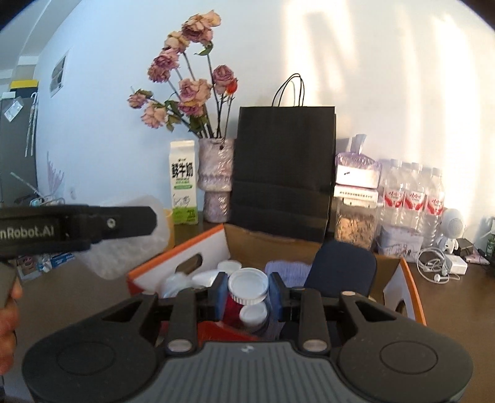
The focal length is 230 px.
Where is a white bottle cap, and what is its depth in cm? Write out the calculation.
Location: (248, 284)
Opposite edges: (248, 267), (248, 304)
Apparent span = 304 - 267 = 37 px
Actual span ≈ 2.2 cm
Distance = focal length · actual span / apparent span = 230 · 2.2 / 37 = 13.7 cm
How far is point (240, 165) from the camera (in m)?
0.59
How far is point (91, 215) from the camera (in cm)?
8.9
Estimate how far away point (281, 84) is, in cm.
57.9
